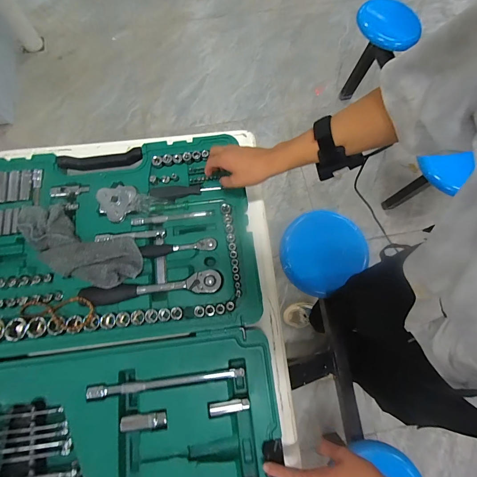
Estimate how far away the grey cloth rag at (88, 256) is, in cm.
49.7
